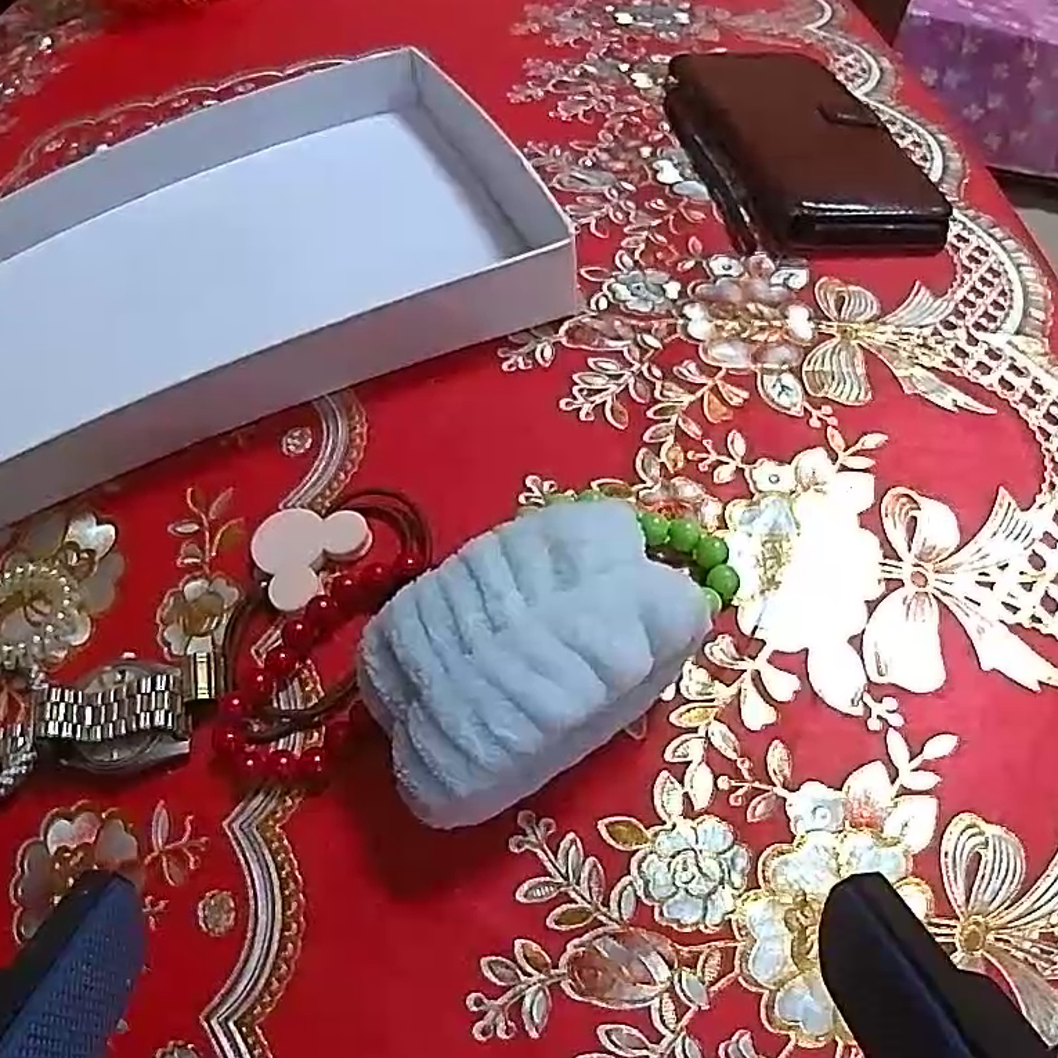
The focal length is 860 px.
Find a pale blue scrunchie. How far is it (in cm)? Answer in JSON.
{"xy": [546, 632], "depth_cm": 17.6}
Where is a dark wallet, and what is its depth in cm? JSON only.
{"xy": [801, 170], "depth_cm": 29.1}
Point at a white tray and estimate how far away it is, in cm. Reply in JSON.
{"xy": [332, 227], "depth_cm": 33.0}
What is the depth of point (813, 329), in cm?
27.3
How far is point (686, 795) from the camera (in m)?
0.206
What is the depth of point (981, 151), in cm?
130.6
